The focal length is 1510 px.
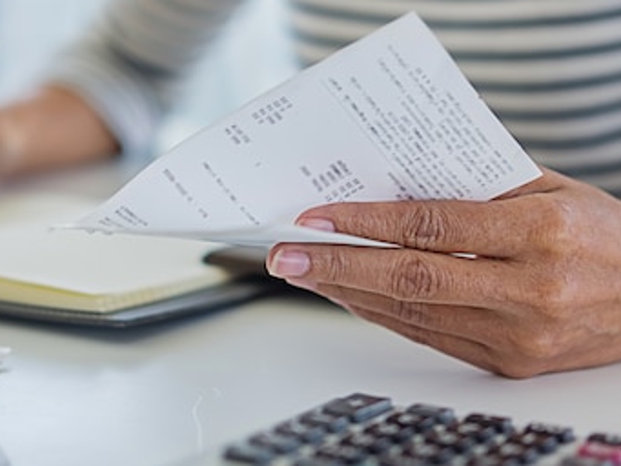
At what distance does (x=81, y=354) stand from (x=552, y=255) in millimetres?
253

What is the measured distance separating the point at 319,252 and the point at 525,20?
1.82 ft

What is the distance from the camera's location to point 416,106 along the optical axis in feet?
2.17

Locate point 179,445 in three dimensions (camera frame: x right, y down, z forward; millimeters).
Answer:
(-55, 89, 633)

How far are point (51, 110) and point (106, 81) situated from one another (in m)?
0.08

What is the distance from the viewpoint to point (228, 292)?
90 centimetres

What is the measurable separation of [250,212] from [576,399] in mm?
180

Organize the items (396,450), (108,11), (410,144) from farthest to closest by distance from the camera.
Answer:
(108,11) > (410,144) > (396,450)

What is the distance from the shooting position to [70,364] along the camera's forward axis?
30.4 inches

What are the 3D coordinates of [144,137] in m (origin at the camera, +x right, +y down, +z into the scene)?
(-0.17, -0.10, 1.57)

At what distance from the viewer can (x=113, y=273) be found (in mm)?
876

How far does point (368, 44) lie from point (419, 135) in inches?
1.9

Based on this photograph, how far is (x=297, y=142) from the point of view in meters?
0.66

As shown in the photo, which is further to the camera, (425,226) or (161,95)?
(161,95)

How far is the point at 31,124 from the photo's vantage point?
141cm

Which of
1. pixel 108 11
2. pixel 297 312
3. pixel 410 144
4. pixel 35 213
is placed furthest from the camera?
pixel 108 11

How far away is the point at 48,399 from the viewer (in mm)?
700

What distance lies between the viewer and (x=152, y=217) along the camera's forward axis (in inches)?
26.4

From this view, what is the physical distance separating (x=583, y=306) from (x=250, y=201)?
0.58ft

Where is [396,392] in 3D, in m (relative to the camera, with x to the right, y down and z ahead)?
(0.04, 0.08, 0.73)

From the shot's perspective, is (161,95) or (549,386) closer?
(549,386)

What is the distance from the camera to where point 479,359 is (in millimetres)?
752

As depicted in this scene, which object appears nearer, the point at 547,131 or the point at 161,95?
the point at 547,131
